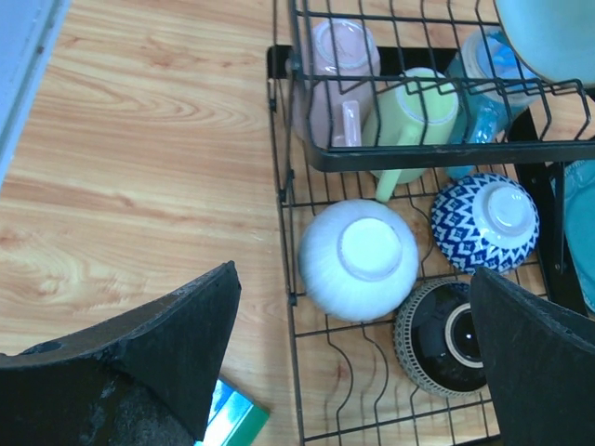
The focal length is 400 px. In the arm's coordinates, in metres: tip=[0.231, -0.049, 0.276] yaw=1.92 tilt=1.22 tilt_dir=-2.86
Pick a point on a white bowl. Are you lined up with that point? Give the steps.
White bowl: pixel (357, 250)
Going straight down, the gripper lands at: (303, 327)
Error right in the picture ≈ 0.034 m
Error up in the picture ≈ 0.057 m
Picture right, in the arm's axes = (cos(yaw), sin(yaw)) = (cos(1.92), sin(1.92)) = (-0.342, 0.940)
Picture up, in the arm's axes = (-sin(yaw), cos(yaw)) = (-0.940, -0.342)
Move = error right × picture right + error up × picture up = 0.034 × (-0.342, 0.940) + 0.057 × (-0.940, -0.342) = (-0.065, 0.012) m
Goal = tip + move = (0.231, -0.049) + (-0.065, 0.012) = (0.166, -0.037) m
Distance to move = √((-0.065)² + 0.012²) = 0.066 m
Lined up (within 0.02 m)? 0.066 ≥ 0.02, so no
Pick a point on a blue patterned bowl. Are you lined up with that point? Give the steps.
Blue patterned bowl: pixel (485, 218)
Going straight down, the gripper lands at: (303, 327)
Error right in the picture ≈ 0.162 m
Error up in the picture ≈ 0.100 m
Picture right, in the arm's axes = (cos(yaw), sin(yaw)) = (cos(1.92), sin(1.92)) = (-0.342, 0.940)
Picture up, in the arm's axes = (-sin(yaw), cos(yaw)) = (-0.940, -0.342)
Move = error right × picture right + error up × picture up = 0.162 × (-0.342, 0.940) + 0.100 × (-0.940, -0.342) = (-0.149, 0.118) m
Goal = tip + move = (0.231, -0.049) + (-0.149, 0.118) = (0.082, 0.069) m
Distance to move = √((-0.149)² + 0.118²) = 0.190 m
Lined up (within 0.02 m)? 0.190 ≥ 0.02, so no
